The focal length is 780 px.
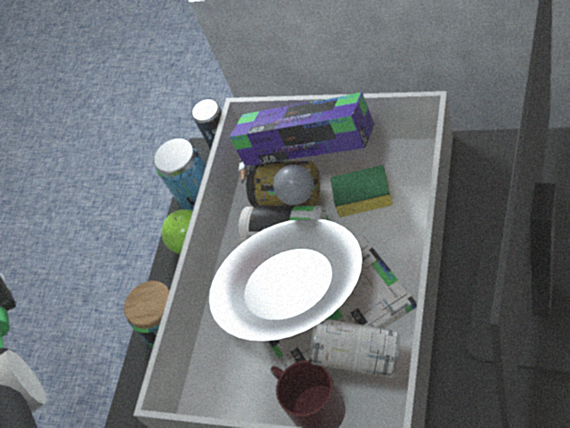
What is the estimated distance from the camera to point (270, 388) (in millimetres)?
1231

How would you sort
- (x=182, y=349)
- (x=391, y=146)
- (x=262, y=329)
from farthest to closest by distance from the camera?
(x=391, y=146) > (x=182, y=349) > (x=262, y=329)

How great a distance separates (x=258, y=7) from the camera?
1.577 metres

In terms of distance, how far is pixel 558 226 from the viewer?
1256 mm

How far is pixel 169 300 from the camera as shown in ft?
4.032

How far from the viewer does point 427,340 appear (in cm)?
115.0

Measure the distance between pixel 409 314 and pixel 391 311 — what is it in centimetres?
3.2

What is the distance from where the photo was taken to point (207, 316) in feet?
4.372

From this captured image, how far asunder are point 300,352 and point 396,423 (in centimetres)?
18.5

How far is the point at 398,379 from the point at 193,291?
365 millimetres

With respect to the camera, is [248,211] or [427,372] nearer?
[427,372]

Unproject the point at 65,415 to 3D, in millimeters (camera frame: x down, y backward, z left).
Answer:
(540, -2093, 587)

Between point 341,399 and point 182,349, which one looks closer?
point 341,399

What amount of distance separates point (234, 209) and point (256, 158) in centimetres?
13.9

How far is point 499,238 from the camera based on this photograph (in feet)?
4.137

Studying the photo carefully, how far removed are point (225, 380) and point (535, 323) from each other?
1.606 feet

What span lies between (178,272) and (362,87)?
0.693 m

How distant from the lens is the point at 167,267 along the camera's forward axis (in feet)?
4.646

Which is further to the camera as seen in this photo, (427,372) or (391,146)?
(391,146)

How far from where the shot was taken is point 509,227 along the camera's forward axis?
0.757 metres

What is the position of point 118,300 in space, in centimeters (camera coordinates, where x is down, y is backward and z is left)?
(25.0, -225.4, 48.1)

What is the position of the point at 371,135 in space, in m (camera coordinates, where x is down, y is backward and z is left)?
(-0.143, -1.440, -0.160)

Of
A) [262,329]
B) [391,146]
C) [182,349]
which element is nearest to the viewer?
[262,329]
